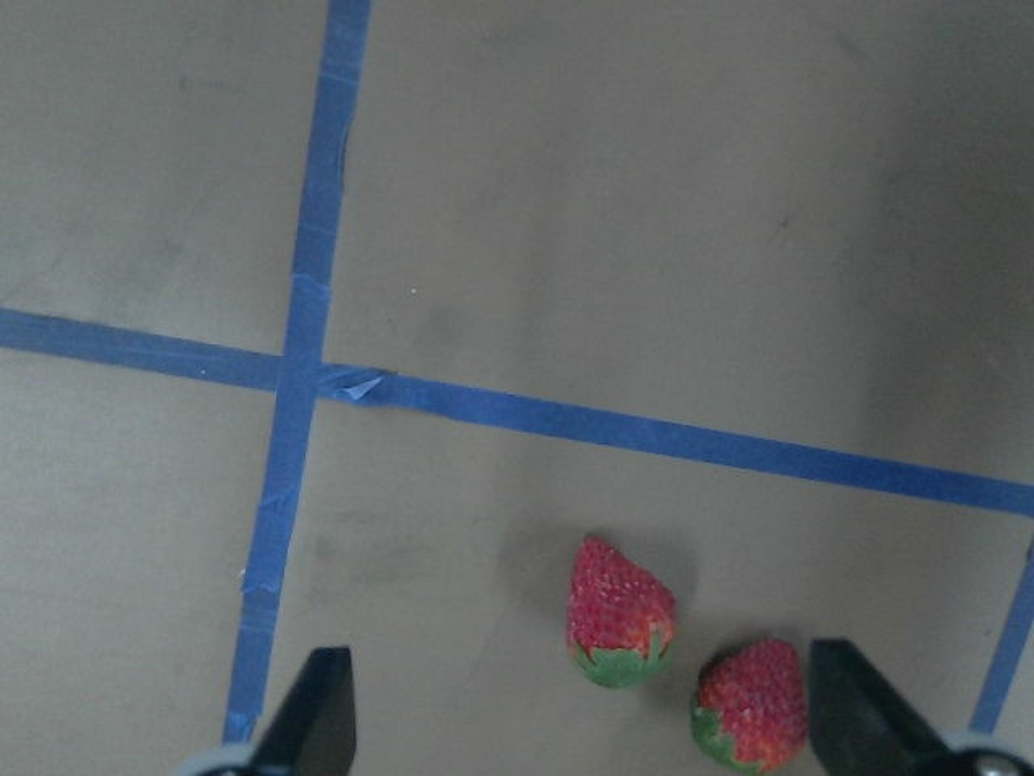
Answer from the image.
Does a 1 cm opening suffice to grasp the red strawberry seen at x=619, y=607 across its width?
No
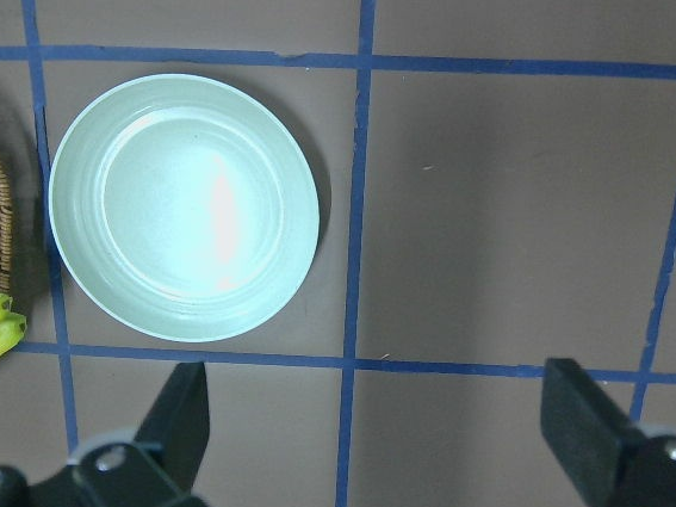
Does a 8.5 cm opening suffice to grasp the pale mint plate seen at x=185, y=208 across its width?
No
